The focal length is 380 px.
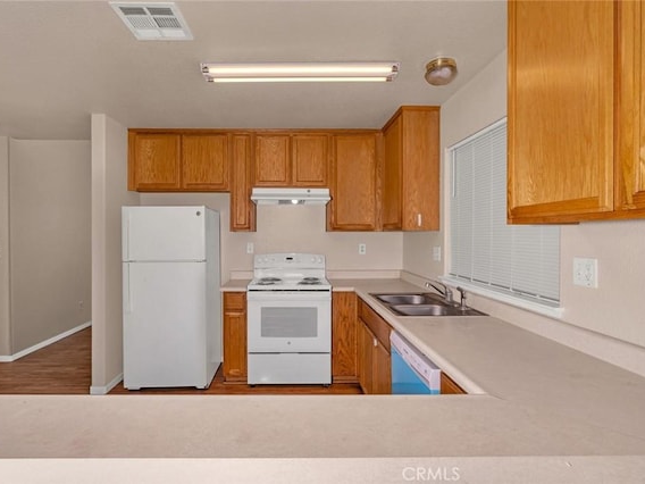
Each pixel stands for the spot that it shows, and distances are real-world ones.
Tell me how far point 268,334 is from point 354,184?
1.62 m

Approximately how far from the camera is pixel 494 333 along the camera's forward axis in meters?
1.78

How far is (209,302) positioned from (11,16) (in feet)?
7.61

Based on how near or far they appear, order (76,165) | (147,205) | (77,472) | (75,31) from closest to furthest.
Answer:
(77,472), (75,31), (147,205), (76,165)

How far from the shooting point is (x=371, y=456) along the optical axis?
672 millimetres

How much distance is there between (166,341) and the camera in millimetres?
3148

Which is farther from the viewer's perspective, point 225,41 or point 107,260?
point 107,260

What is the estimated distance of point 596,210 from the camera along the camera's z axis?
1038mm

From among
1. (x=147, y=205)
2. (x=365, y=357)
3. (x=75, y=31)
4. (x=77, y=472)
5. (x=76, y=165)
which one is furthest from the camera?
(x=76, y=165)

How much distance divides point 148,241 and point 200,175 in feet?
2.73

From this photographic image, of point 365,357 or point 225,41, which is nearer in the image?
point 225,41

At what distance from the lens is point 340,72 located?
214 cm

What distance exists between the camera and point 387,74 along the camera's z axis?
86.2 inches

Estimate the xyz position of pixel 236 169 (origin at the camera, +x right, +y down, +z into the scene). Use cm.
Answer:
(-82, -69, 359)

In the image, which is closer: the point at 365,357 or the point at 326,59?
the point at 326,59

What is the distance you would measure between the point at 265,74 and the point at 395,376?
1840 mm

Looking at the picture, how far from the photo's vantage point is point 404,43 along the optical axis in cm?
198

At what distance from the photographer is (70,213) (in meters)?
4.70

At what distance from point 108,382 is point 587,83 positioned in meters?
3.70

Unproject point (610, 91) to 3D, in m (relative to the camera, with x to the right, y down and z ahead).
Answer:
(0.73, -0.38, 0.98)

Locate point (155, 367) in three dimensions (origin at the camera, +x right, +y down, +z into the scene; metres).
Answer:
(-1.42, 1.06, 3.15)

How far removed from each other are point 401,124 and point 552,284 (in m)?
1.73

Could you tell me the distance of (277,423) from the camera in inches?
31.3
